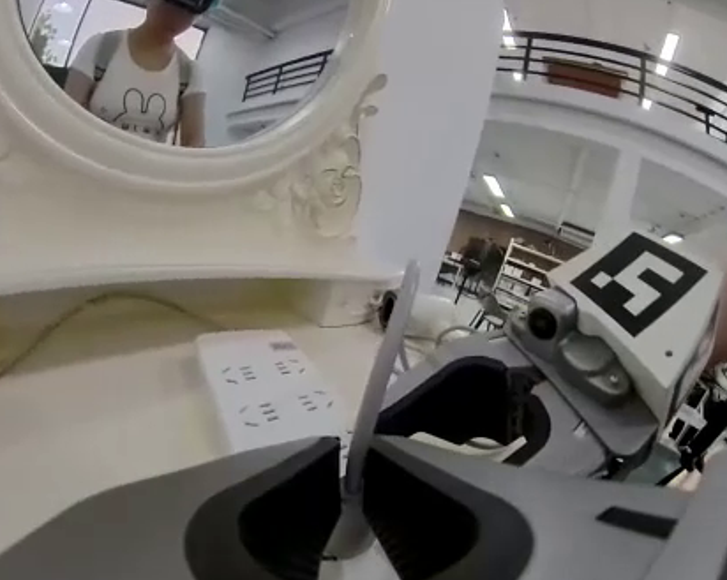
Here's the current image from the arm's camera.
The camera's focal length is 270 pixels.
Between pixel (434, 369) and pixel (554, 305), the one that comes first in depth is pixel (554, 305).
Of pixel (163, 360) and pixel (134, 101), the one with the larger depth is pixel (134, 101).
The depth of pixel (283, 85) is 384.1cm.
